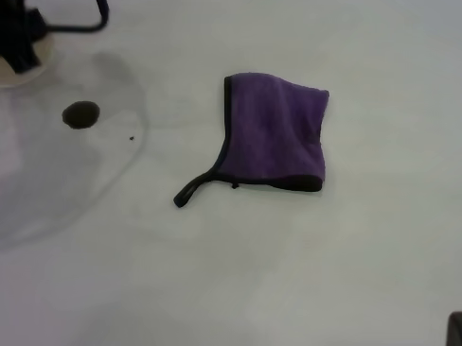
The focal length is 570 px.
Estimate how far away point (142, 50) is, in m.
0.635
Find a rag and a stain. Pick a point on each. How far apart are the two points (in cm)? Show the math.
Rag: at (274, 133), depth: about 56.9 cm
Stain: at (80, 113), depth: about 58.7 cm
Offset in the image plane: about 19.7 cm
Depth offset = 58.7 - 56.9 = 1.8 cm
Distance = sqrt(offset in the image plane^2 + depth offset^2) = sqrt(19.7^2 + 1.8^2) = 19.8 cm
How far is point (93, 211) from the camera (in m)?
0.528
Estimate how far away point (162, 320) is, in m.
0.477
